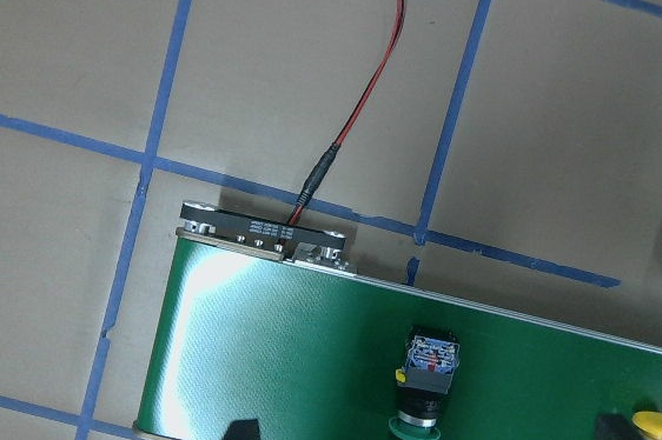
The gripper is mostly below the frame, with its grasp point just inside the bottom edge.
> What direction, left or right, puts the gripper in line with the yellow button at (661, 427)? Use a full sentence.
The side of the gripper that the yellow button at (661, 427) is on is the right.
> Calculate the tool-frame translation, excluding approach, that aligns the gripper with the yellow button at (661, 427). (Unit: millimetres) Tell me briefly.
Shift 198 mm to the right and 118 mm down.
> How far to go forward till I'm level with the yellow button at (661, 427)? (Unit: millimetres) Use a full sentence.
The along-axis distance from the fingertips to the yellow button at (661, 427) works out to 241 mm.
